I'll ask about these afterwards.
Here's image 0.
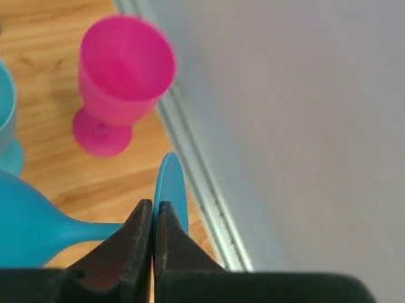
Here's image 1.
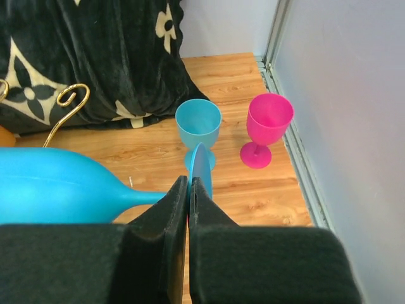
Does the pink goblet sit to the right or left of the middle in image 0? left
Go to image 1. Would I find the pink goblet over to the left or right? right
